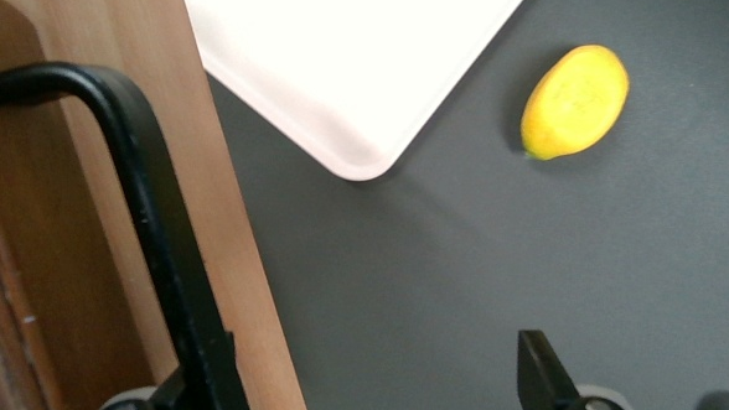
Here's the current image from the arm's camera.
Operator: Exercise: find the lateral displacement from the fingertips to the black bar handle at (x=149, y=237). [inches]
Robot: Roughly 1.8 inches to the left for the black bar handle at (x=149, y=237).
Operator: In the gripper's own coordinates, how far up or down is the black bar handle at (x=149, y=237) from its approach axis, in inches?
Robot: It's 1.8 inches up.
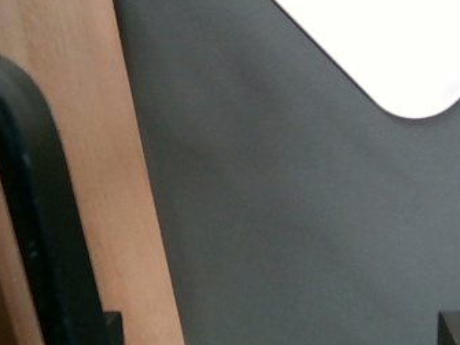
Operator: Exercise: find the lateral displacement from the fingertips to the handle at (x=30, y=208). [inches]
Robot: Roughly 1.7 inches to the left for the handle at (x=30, y=208).
Operator: In the gripper's own coordinates, how far up or down is the handle at (x=30, y=208) from its approach axis, in inches?
Robot: It's 1.8 inches up.
